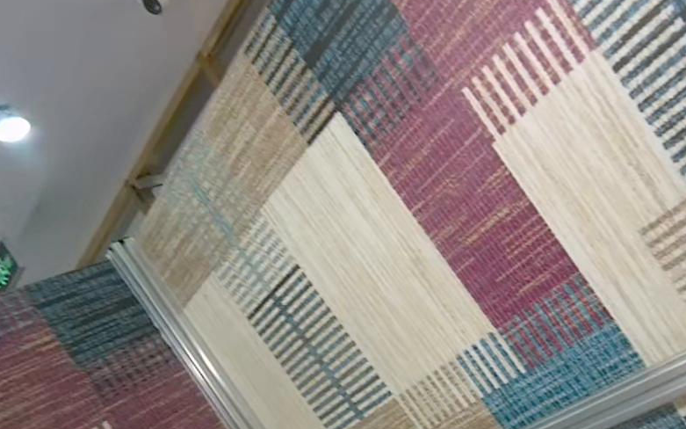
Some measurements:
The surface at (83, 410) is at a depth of 0.927 m.
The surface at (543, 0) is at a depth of 0.548 m.
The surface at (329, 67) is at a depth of 0.719 m.
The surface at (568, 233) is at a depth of 0.588 m.
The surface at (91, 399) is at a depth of 0.942 m.
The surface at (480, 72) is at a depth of 0.605 m.
